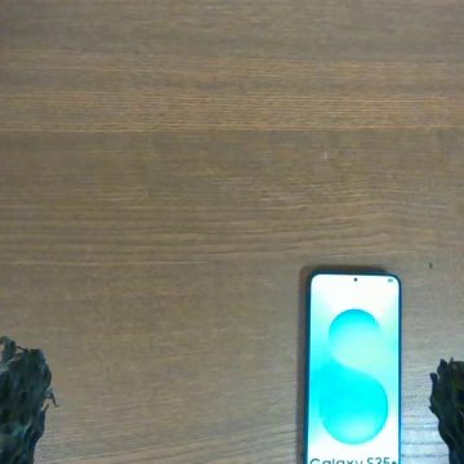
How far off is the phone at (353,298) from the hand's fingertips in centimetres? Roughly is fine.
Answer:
Approximately 25 centimeters
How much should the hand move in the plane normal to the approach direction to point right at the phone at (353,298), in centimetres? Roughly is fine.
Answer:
Right by 8 centimeters, then down by 12 centimeters
